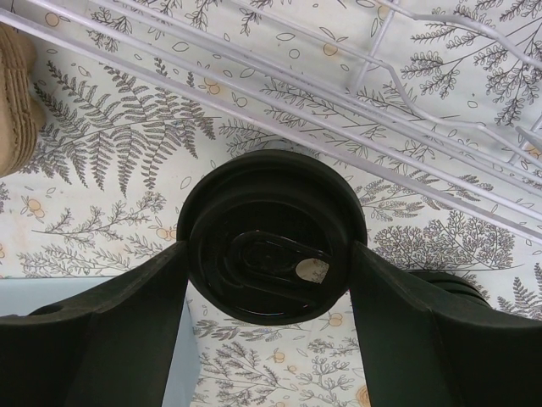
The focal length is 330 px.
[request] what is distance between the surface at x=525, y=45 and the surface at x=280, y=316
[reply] Around 21.4 centimeters.
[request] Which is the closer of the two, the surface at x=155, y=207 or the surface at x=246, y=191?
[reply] The surface at x=246, y=191.
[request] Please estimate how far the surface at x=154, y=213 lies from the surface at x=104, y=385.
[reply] Around 19.7 centimeters.
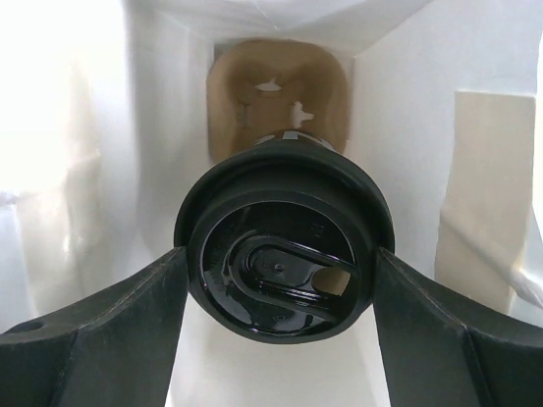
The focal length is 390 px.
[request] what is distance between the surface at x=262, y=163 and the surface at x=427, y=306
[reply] Around 7.7 centimeters.
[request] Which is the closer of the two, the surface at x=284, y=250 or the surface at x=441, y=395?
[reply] The surface at x=441, y=395.
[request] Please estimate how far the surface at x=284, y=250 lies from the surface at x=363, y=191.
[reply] Around 3.6 centimeters.
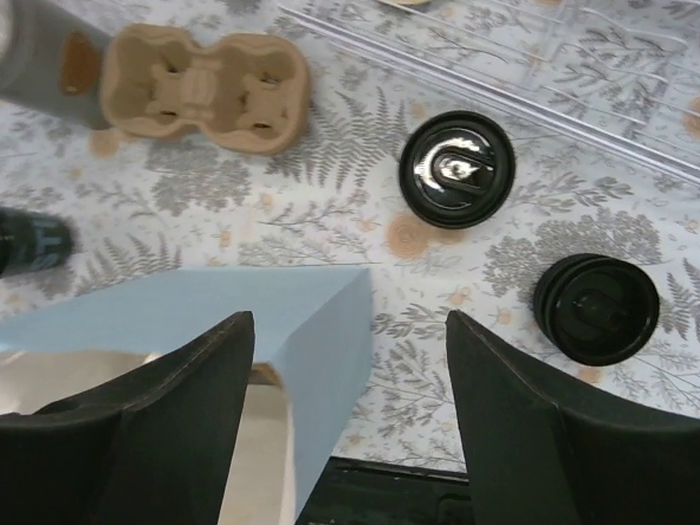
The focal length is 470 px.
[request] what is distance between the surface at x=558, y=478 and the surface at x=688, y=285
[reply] Around 43.4 centimeters.
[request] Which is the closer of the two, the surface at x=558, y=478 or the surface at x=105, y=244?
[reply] The surface at x=558, y=478.
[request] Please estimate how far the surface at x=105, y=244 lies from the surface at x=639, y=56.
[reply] Around 58.1 centimeters.
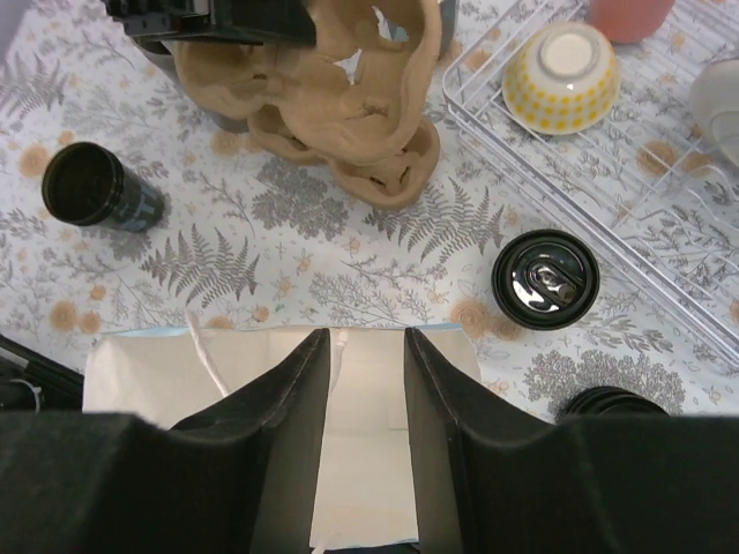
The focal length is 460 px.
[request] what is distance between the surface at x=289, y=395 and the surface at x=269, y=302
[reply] Around 45.4 centimeters.
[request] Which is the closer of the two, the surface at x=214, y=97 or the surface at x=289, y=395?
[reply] The surface at x=289, y=395.
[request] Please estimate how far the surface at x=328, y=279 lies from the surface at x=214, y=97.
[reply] Around 25.3 centimeters.
